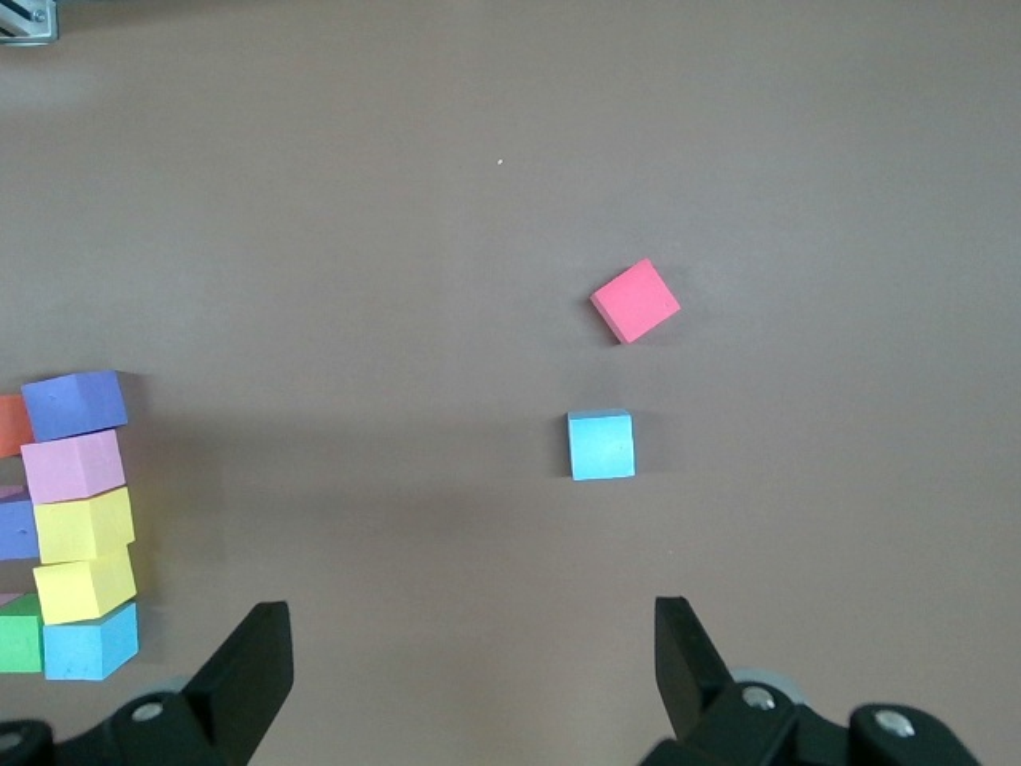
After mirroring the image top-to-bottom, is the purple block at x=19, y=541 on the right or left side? Left.
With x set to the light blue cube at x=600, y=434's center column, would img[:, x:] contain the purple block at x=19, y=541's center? No.
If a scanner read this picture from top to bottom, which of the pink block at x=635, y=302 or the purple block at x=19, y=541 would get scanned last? The purple block.
